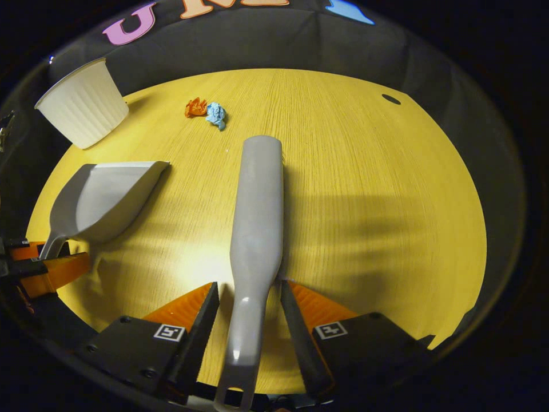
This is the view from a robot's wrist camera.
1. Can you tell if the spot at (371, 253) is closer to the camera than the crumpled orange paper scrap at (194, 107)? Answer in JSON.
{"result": true}
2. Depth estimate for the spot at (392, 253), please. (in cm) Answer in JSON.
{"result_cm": 18}
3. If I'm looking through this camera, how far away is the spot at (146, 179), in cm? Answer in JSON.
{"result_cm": 20}
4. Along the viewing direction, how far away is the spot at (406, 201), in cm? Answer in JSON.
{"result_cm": 21}
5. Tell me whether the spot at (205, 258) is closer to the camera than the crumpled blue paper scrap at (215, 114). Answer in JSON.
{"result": true}
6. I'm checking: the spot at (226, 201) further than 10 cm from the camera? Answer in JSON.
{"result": true}
